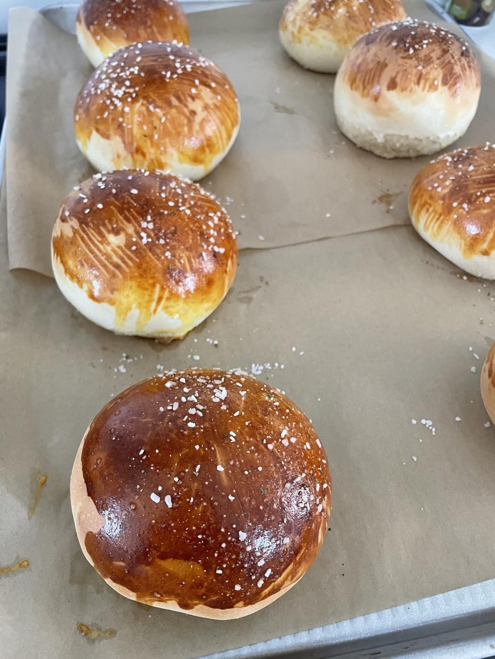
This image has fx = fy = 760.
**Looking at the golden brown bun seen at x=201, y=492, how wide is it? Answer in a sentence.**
For the golden brown bun seen at x=201, y=492, the width is 10.3 cm.

